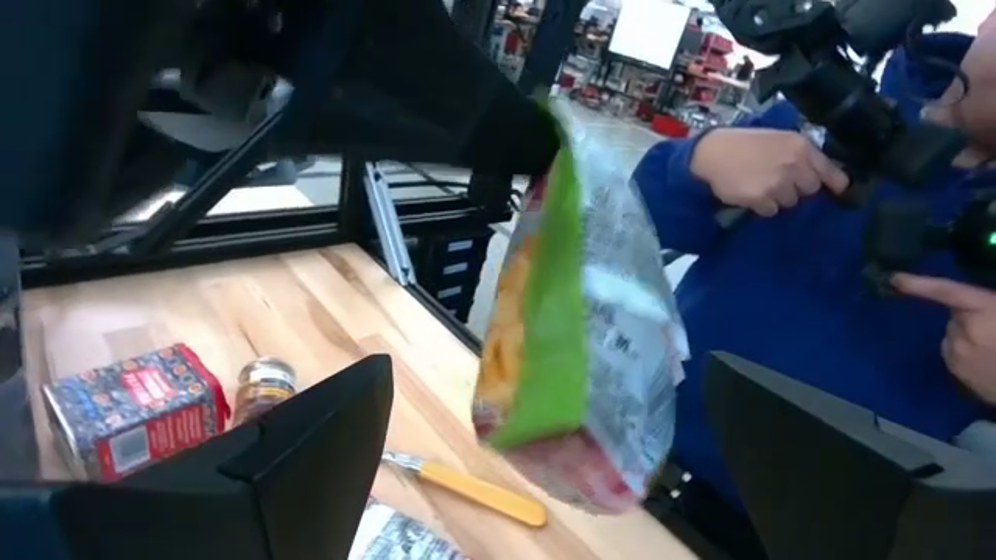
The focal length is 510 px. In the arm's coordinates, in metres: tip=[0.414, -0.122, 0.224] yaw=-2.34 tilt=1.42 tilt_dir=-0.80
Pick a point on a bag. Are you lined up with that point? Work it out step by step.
Bag: at (585, 344)
Spot straight below the gripper: (549, 372)
Gap right in the picture ~ 0.003 m
Gap up in the picture ~ -0.009 m (as if seen from straight overhead; perspective puts the point's pixel above the landing spot)
Picture right, in the arm's axes = (cos(yaw), sin(yaw)) = (cos(-2.34), sin(-2.34)) = (-0.696, -0.718)
Picture up, in the arm's axes = (-sin(yaw), cos(yaw)) = (0.718, -0.696)
Move = gap right * picture right + gap up * picture up = 0.003 * (-0.696, -0.718) + (-0.009) * (0.718, -0.696) = (-0.009, 0.004) m
New position = tip + move = (0.414, -0.122) + (-0.009, 0.004) = (0.405, -0.118) m
Distance to move = sqrt((-0.009)**2 + 0.004**2) = 0.010 m
Lined up (within 0.02 m)? 0.010 < 0.02, so yes
